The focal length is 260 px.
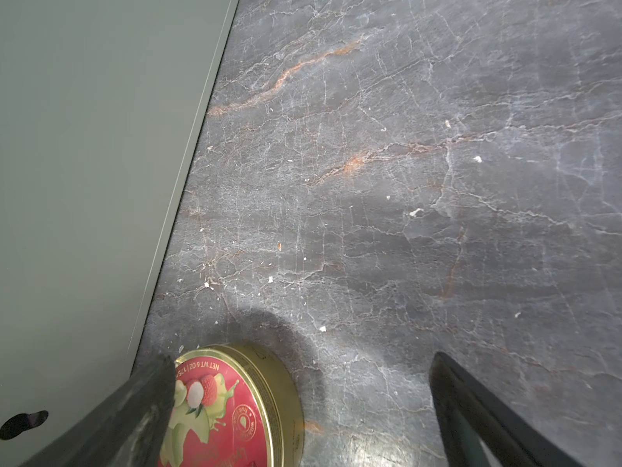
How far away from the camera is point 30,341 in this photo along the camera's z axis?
17.5 cm

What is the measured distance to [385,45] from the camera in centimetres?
20.4

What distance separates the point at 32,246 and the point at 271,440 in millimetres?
193

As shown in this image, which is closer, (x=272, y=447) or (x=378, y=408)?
(x=272, y=447)

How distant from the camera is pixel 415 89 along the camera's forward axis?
18.8 cm

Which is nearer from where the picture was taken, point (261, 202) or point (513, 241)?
point (513, 241)

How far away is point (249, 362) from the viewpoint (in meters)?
0.162

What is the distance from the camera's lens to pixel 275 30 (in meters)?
0.255

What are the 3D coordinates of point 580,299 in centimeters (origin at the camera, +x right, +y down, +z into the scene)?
(13.3, 3.0, 13.6)

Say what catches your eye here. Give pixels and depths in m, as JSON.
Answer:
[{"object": "dark floor", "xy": [420, 202], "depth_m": 0.173}, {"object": "desk", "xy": [56, 181], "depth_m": 0.175}, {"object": "red-lidded tin", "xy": [233, 408], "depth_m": 0.152}]

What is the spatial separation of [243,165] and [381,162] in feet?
0.406

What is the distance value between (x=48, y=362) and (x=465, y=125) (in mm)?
328

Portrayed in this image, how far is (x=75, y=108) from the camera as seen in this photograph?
0.586 feet

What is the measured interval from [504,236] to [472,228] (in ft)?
0.053

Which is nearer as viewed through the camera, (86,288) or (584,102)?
(584,102)

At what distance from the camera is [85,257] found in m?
0.199

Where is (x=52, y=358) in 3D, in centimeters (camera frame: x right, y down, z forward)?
(-18.9, 8.5, 18.7)

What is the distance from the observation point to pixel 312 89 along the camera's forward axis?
0.223m
